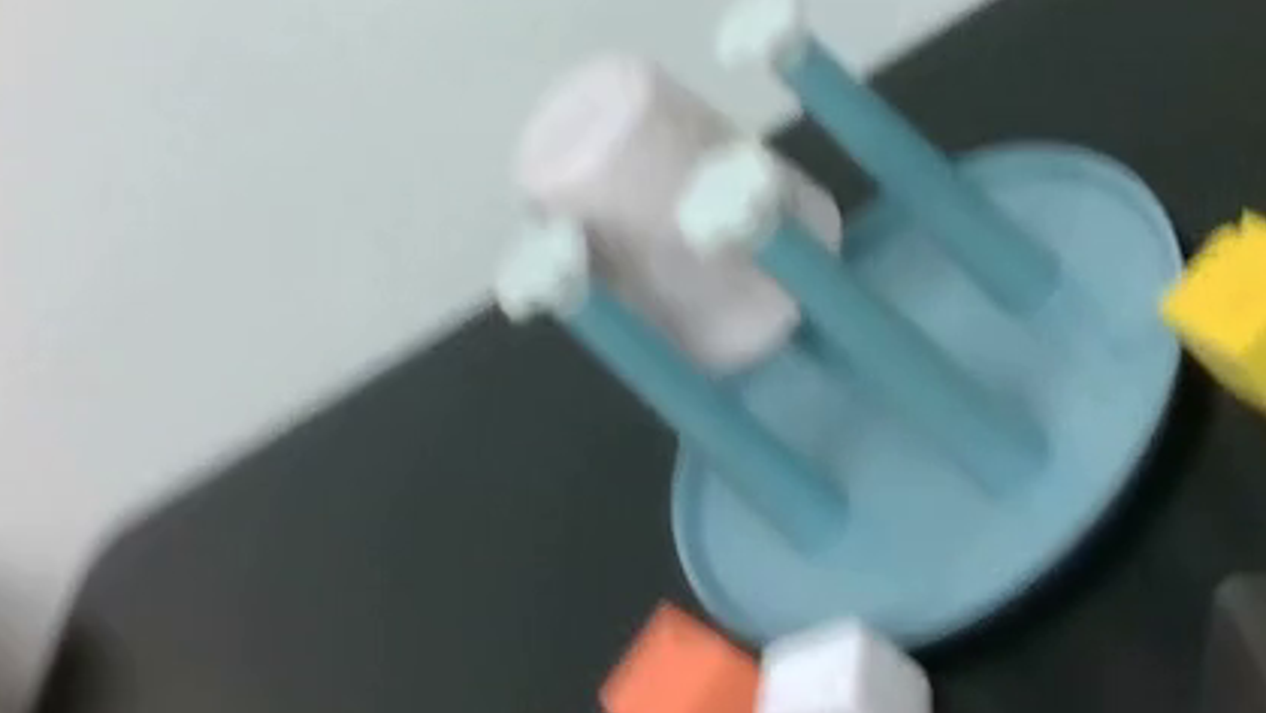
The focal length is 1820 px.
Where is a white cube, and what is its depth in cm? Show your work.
Pixel: (838, 702)
Edges: (756, 705), (929, 705)
Size in pixels = 929 - 756 = 173 px
Physical size ≈ 3.8 cm
Depth = focal length × physical size / size in pixels = 1820 × 3.8 / 173 = 40.0 cm
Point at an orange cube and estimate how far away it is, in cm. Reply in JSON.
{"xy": [678, 693], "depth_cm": 43.2}
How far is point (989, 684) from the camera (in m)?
0.399
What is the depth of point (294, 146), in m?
0.672
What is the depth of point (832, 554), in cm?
44.7
